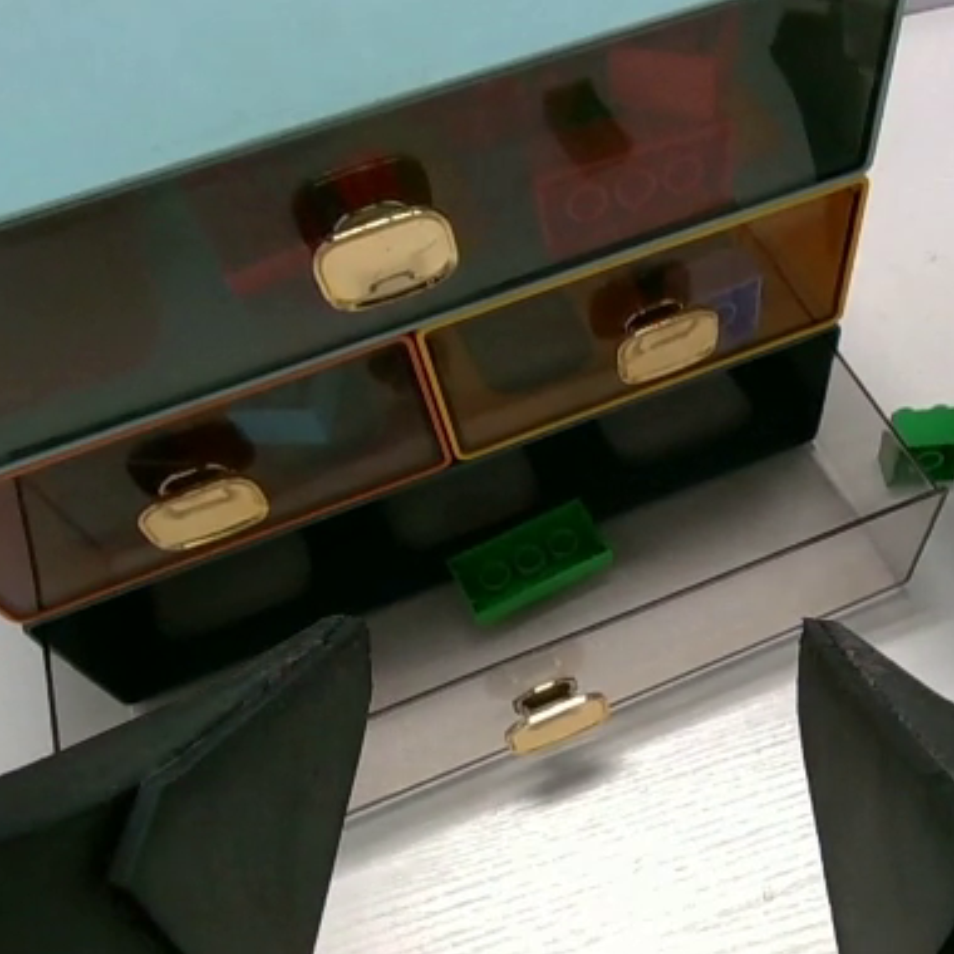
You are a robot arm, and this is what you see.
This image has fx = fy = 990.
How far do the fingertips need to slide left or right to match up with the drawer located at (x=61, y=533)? Just about 17.6 centimetres left.
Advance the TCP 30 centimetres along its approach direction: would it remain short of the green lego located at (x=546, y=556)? no
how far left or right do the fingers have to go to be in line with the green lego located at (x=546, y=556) It's 2.5 centimetres left.
